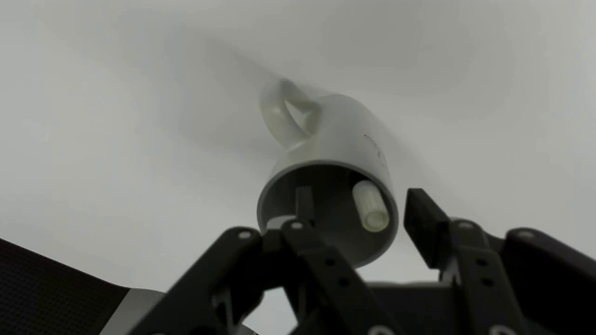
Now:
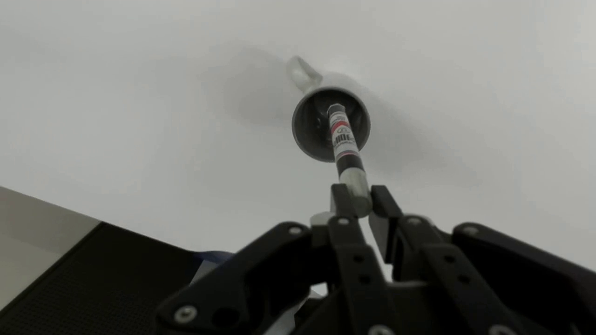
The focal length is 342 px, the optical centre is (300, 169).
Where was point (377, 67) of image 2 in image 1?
[411, 96]
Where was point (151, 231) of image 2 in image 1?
[61, 256]
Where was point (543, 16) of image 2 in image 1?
out of view
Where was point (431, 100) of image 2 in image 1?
[481, 156]
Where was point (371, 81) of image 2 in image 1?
[397, 115]
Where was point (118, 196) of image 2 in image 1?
[10, 209]
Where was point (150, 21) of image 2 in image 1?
out of view
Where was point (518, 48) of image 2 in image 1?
out of view
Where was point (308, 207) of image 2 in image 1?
hidden
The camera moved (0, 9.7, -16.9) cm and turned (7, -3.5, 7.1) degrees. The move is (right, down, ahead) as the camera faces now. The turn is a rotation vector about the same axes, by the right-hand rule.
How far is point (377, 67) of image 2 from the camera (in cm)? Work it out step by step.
In image 1: (411, 96)
Lens distortion: small
Without the rotation = (411, 96) rotated by (-7, 3.5, -7.1) degrees = (425, 123)
Shift in y = 123 - 67 = 56 px
Pixels from centre = 123 - 169 = -46 px
Depth = (focal length × move down - pixels from centre × move ahead) / shift = (342 × 9.7 - (-46) × (-16.9)) / 56 = (3317.4 - 777.4) / 56 = 2540 / 56 = 45.4 cm
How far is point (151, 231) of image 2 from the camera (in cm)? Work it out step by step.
In image 1: (61, 256)
Lens distortion: small
Without the rotation = (61, 256) rotated by (-7, 3.5, -7.1) degrees = (96, 326)
Shift in y = 326 - 231 = 95 px
Pixels from centre = 326 - 169 = 157 px
Depth = (focal length × move down - pixels from centre × move ahead) / shift = (342 × 9.7 - 157 × (-16.9)) / 95 = (3317.4 - (-2653.3)) / 95 = 5970.7 / 95 = 62.8 cm
